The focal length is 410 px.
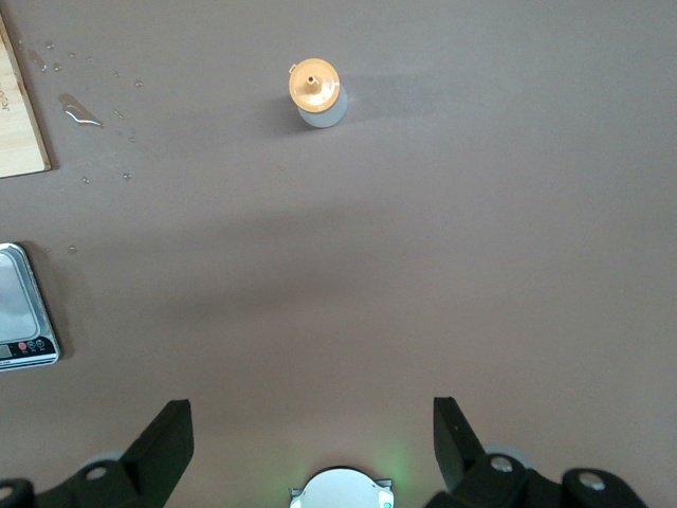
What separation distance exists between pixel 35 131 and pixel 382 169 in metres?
0.497

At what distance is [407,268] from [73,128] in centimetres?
53.2

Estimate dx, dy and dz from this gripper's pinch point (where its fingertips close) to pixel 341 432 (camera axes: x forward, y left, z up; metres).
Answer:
(0.545, -0.011, -0.247)

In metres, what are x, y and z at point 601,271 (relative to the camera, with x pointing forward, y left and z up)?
(0.626, -0.401, -0.024)

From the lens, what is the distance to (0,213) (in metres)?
0.620

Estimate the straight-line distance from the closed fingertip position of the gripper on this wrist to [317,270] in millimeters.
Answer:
473

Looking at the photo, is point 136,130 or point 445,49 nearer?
point 445,49

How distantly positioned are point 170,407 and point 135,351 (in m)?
0.618

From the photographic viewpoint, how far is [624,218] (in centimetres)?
60.4

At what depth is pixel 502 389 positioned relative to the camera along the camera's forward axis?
2.235ft

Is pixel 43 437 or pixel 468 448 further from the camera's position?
pixel 43 437

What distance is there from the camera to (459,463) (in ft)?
0.379

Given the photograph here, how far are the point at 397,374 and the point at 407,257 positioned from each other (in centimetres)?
20.0

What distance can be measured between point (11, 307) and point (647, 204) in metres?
0.972

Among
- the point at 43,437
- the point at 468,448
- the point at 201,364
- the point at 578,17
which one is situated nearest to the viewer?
the point at 468,448

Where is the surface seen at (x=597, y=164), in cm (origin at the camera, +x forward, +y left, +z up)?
(58.5, -36.9, 13.1)

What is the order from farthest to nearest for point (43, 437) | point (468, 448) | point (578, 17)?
point (43, 437) → point (578, 17) → point (468, 448)

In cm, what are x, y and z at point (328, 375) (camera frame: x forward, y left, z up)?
(68.1, 2.1, -19.9)

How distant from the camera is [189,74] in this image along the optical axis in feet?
1.855

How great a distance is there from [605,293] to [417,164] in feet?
1.187

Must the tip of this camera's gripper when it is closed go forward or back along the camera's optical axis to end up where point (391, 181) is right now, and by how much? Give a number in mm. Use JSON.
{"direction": "forward", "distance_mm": 434}

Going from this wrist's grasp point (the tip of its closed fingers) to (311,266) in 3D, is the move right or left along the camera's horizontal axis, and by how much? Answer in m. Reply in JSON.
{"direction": "left", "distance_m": 0.035}

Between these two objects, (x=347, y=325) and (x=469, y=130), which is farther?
(x=347, y=325)

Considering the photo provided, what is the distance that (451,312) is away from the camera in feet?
2.126

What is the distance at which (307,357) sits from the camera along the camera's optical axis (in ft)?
2.207

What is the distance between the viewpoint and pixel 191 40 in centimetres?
55.4

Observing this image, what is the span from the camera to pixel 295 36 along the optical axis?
0.550 metres
